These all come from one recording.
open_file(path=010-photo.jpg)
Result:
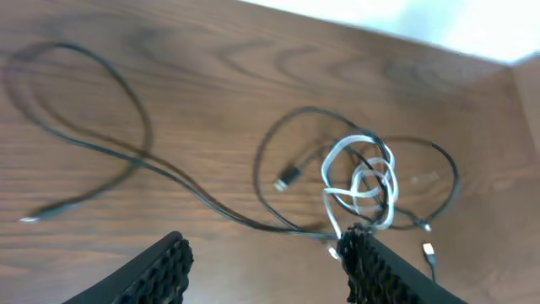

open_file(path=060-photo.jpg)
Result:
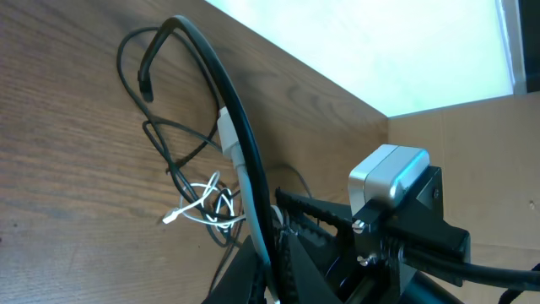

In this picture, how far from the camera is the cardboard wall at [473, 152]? The distance between the camera and the cardboard wall at [473, 152] comes out to 32.3 inches.
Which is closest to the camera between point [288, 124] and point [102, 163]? Between point [288, 124] and point [102, 163], the lens is nearest to point [102, 163].
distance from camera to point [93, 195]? From the viewpoint of this photo, point [93, 195] is 12.2 inches away.
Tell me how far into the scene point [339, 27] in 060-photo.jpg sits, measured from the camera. Relative to the camera, point [339, 27] in 060-photo.jpg sits at a depth of 20.1 inches.
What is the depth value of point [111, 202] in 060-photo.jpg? The scene depth at point [111, 202] in 060-photo.jpg is 12.7 inches.
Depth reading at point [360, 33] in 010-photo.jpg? Point [360, 33] in 010-photo.jpg sits 21.0 inches from the camera.
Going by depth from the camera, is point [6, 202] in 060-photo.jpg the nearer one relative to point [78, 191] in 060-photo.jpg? Yes
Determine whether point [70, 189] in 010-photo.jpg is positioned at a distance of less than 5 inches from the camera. No
